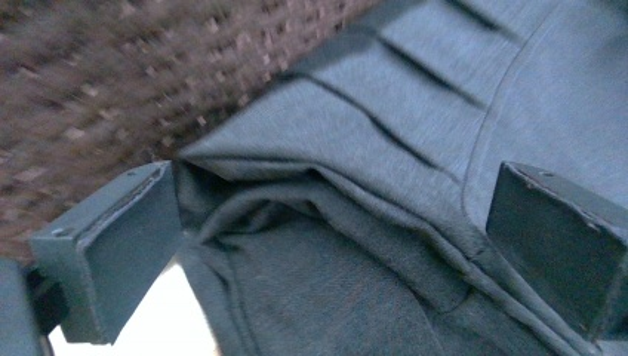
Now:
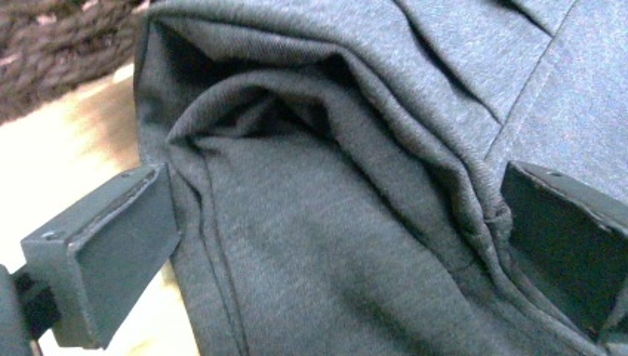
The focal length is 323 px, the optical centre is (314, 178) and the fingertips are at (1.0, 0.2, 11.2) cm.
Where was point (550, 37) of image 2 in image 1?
[485, 111]
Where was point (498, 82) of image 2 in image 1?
[452, 152]
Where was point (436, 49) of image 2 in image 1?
[396, 136]
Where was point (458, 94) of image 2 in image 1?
[421, 166]
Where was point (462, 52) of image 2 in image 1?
[419, 134]
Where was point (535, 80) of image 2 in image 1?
[479, 147]
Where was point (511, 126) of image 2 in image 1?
[469, 186]
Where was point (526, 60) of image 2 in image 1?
[469, 132]
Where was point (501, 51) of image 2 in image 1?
[449, 127]
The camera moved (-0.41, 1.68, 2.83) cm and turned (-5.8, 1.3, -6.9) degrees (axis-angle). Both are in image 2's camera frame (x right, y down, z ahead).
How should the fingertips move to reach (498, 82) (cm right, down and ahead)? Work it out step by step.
In image 1: (452, 152)
Lens distortion: small
Without the rotation = (452, 152) rotated by (5.8, -1.3, 6.9) degrees = (449, 136)
Shift in y = 136 − 82 = 54 px
Pixels from centre = 136 − 178 = -42 px
Depth = (focal length × move down − pixels from centre × move ahead) ÷ shift = (323 × 1.68 − (-42) × 2.83) ÷ 54 = (542.64 − (-118.86)) ÷ 54 = 661.5 ÷ 54 = 12.2 cm
Right of the camera = (x − centre x) × depth ÷ focal length = (498 − 314) × 12.2 ÷ 323 = 6.9 cm
Down from the camera = (y − centre y) × depth ÷ focal length = (82 − 178) × 12.2 ÷ 323 = -3.6 cm
Offset = (right, down, depth) − fingertips = (6.9, -3.6, 12.2) − (1.0, 0.2, 11.2) = (5.9, -3.8, 1.0) cm
If I closed now, would that point be between the fingertips? no
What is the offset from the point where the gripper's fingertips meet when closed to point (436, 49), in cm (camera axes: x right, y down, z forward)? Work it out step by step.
In image 1: (396, 136)
Lens distortion: small
Without the rotation = (396, 136) rotated by (5.8, -1.3, 6.9) degrees = (396, 113)
Shift in y = 113 − 49 = 64 px
Pixels from centre = 113 − 178 = -65 px
Depth = (focal length × move down − pixels from centre × move ahead) ÷ shift = (323 × 1.68 − (-65) × 2.83) ÷ 64 = (542.64 − (-183.95)) ÷ 64 = 726.59 ÷ 64 = 11.4 cm
Right of the camera = (x − centre x) × depth ÷ focal length = (436 − 314) × 11.4 ÷ 323 = 4.3 cm
Down from the camera = (y − centre y) × depth ÷ focal length = (49 − 178) × 11.4 ÷ 323 = -4.6 cm
Offset = (right, down, depth) − fingertips = (4.3, -4.6, 11.4) − (1.0, 0.2, 11.2) = (3.3, -4.8, 0.2) cm
If I closed now, would that point be between the fingertips? no
